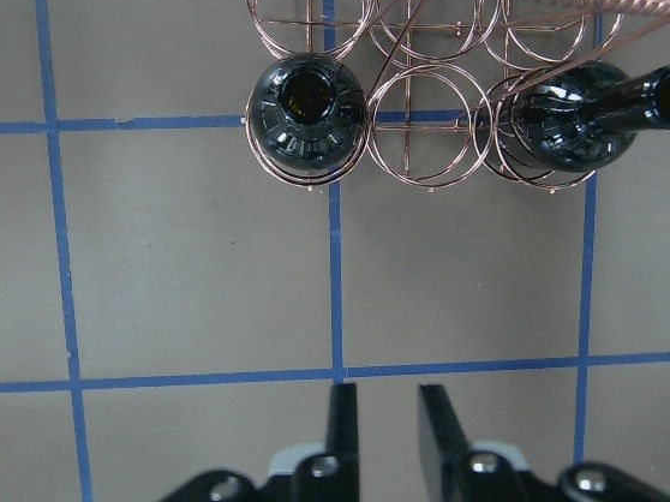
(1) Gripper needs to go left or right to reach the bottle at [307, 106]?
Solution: left
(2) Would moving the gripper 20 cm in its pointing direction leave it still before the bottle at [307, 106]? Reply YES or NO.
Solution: NO.
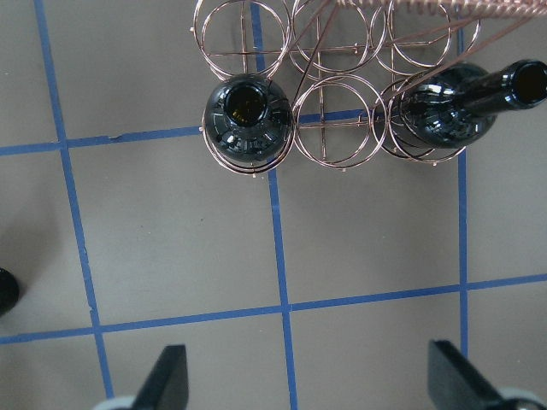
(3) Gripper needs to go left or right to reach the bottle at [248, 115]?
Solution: left
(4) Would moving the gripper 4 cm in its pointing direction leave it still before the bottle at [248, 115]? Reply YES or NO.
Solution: YES.
